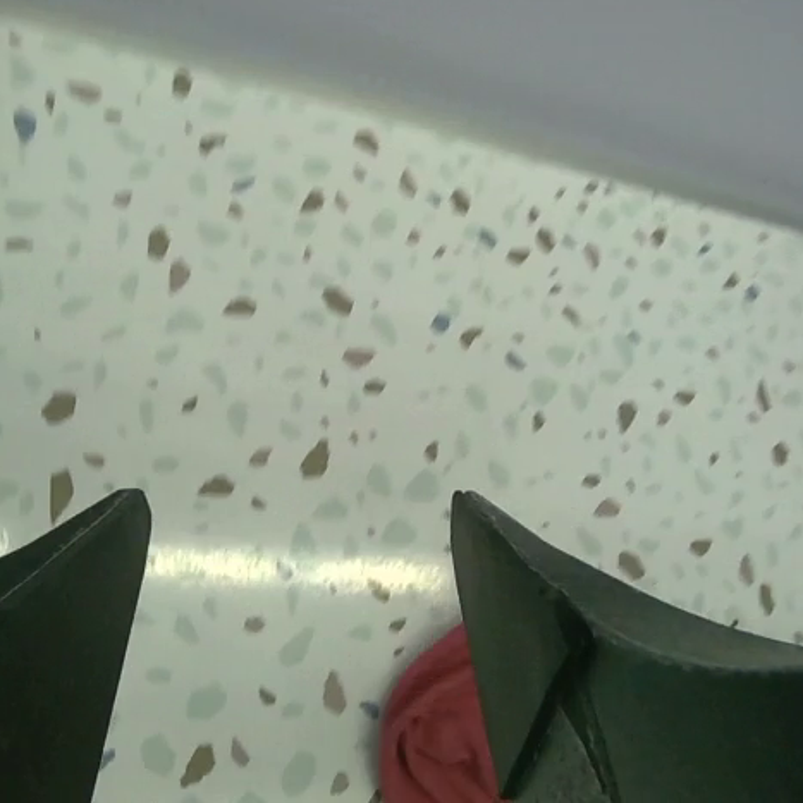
- how much do we shift the wrist sideways to center the fingers on the red cloth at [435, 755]
(1) 6.1 cm left
(2) 6.1 cm right
- (2)
- how far forward must the claw go to be level with the red cloth
(1) 0.9 cm
(2) 2.0 cm
- (1)
